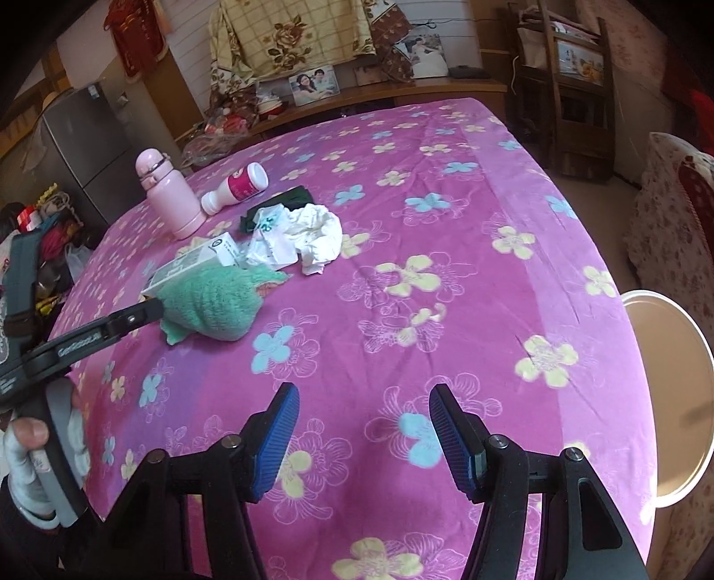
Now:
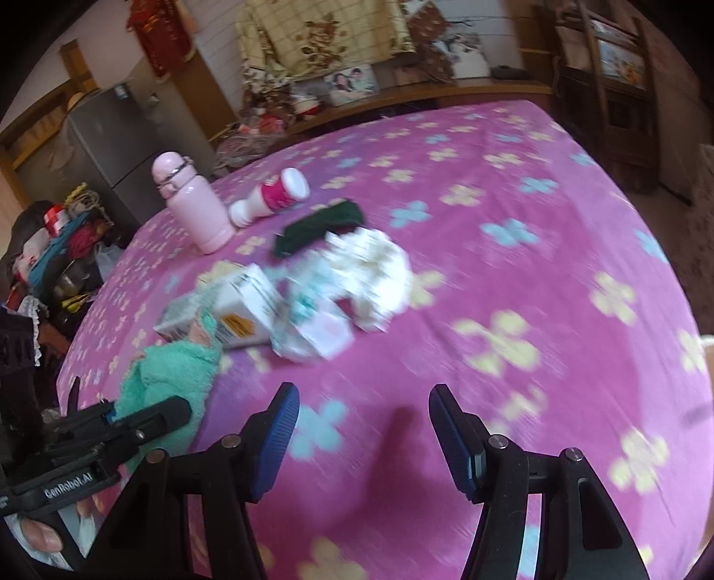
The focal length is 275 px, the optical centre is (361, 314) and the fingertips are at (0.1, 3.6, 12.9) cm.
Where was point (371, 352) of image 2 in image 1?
[313, 289]
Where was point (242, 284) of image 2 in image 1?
[217, 245]
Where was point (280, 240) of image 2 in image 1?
[244, 220]
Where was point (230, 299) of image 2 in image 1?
[208, 257]
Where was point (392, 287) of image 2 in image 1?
[327, 242]
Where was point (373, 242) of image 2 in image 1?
[317, 213]
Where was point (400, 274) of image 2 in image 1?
[335, 234]
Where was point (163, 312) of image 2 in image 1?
[149, 279]
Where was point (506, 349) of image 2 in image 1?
[415, 279]
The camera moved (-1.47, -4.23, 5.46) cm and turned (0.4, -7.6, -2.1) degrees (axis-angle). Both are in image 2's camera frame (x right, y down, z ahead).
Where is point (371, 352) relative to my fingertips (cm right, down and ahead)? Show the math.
In image 1: (313, 289)
Lens distortion: small
Corrected for the turn = (313, 289) rotated by (-0.4, 7.6, 2.1) degrees = (351, 290)
Parallax in y = 290 - 352 = -62 px
Pixels from centre = 290 - 314 = -24 px
Depth = (focal length · move down - pixels from centre · move ahead) / parallax = (275 · (-4.23) - (-24) · 5.46) / (-62) = (-1163.25 - (-131.04)) / (-62) = -1032.21 / (-62) = 16.6 cm
Right of the camera = (x - centre x) · depth / focal length = (371 - 361) · 16.6 / 275 = 0.6 cm
Down from the camera = (y - centre y) · depth / focal length = (352 - 314) · 16.6 / 275 = 2.3 cm
From the fingertips = (right, down, depth) - fingertips = (0.6, 2.3, 16.6) - (0.1, 3.6, 12.9) = (0.5, -1.3, 3.7) cm
Would the fingertips close on that exact spot? no
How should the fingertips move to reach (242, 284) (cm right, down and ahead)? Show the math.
In image 1: (217, 245)
Lens distortion: too large to triangulate
Estimated depth ≈ 17.1 cm
Right of the camera ≈ -8.0 cm
Down from the camera ≈ -2.0 cm
From the fingertips = (right, down, depth) - fingertips = (-8.0, -2.0, 17.1) - (0.1, 3.6, 12.9) = (-8.1, -5.6, 4.2) cm
Would the fingertips close on that exact spot? no
